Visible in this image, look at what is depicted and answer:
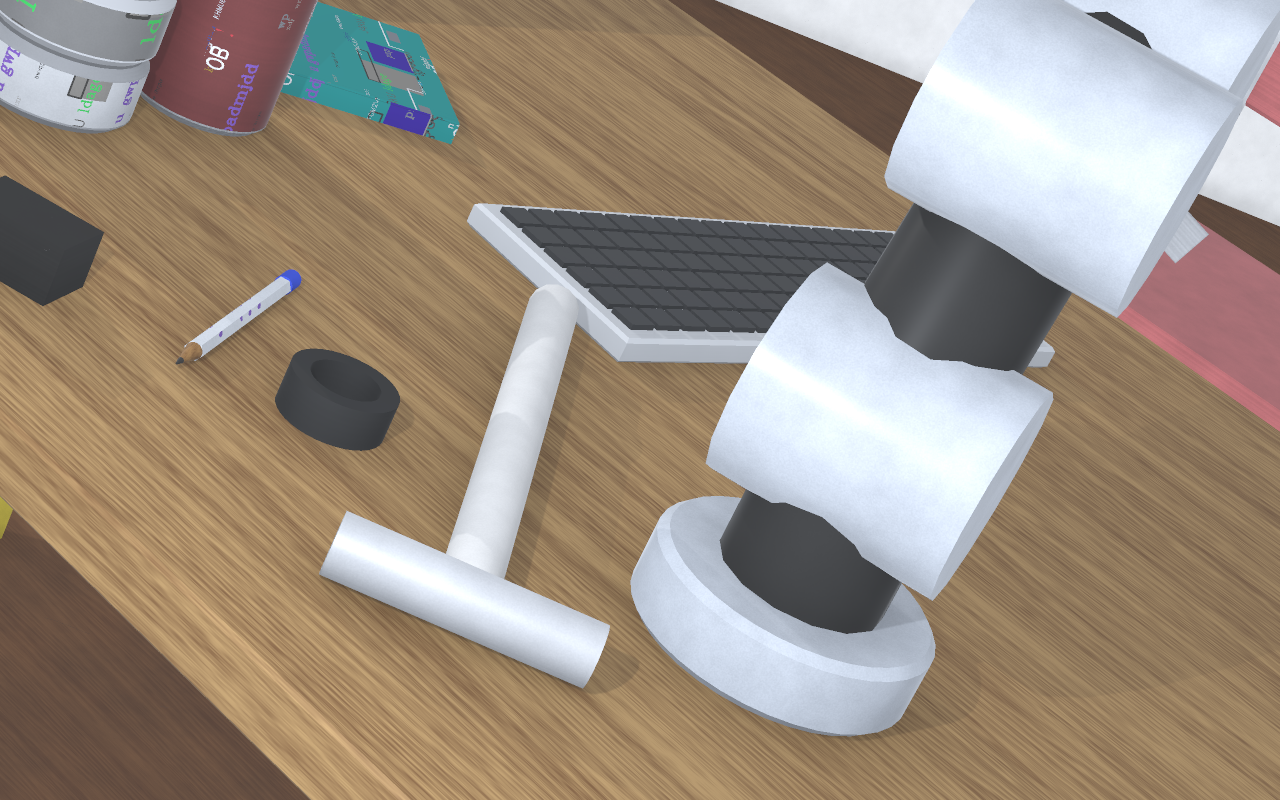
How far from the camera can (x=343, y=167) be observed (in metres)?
1.46

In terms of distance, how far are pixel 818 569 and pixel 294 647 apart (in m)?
0.22

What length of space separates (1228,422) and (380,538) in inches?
30.41

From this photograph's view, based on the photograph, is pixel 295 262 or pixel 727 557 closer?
pixel 727 557

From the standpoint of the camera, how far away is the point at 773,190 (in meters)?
1.72

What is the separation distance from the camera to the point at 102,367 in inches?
45.76

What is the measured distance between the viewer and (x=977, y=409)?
1.11 m

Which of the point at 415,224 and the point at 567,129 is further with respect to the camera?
the point at 567,129

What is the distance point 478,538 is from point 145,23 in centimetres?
36.7

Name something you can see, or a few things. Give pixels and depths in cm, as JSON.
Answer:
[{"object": "hammer", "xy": [487, 525], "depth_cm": 112.8}]

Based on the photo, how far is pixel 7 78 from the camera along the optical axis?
133.7cm

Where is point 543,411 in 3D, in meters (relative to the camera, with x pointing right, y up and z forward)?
(-0.042, -0.005, 1.249)

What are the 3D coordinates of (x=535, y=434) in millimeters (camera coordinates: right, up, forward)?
(-45, -15, 1225)

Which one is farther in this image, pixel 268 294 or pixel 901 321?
pixel 268 294

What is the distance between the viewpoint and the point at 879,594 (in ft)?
3.79

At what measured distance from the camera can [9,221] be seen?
46.47 inches

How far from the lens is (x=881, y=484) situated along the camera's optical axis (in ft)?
3.64

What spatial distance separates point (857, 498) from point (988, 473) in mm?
53
